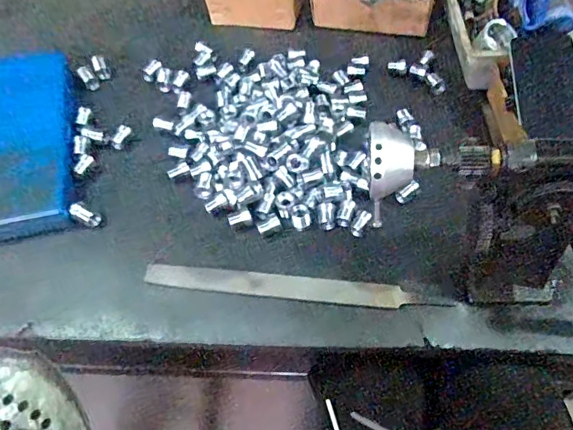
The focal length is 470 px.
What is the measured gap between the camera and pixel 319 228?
50.2 centimetres

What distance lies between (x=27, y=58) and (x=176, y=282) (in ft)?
1.21

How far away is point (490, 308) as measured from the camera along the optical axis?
428 millimetres

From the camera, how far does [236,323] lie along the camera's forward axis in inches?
18.39

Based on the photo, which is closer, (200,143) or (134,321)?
(134,321)

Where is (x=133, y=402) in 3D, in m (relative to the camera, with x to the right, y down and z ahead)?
(-0.285, 0.361, 0.935)

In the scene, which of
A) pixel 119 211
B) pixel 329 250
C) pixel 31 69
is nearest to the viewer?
pixel 329 250

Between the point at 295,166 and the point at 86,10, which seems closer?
the point at 295,166

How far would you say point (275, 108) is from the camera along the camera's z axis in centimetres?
55.4

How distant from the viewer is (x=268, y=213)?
0.51 meters

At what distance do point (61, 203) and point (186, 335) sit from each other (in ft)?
0.68

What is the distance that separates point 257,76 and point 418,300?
360 millimetres

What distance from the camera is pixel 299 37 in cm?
70.3

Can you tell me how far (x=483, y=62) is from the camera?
569 millimetres

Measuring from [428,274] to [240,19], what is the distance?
459 mm

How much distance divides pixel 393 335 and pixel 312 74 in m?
0.35

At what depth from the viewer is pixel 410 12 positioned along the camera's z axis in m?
0.67

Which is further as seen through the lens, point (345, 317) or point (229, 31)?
point (229, 31)

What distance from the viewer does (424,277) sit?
1.475ft

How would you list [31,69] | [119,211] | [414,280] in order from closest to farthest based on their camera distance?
[414,280]
[119,211]
[31,69]

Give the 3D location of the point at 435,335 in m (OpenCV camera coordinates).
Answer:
(0.144, 0.117, 0.431)

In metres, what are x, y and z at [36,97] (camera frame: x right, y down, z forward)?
(-0.282, -0.132, 0.630)

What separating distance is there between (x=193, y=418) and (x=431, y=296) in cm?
67.9
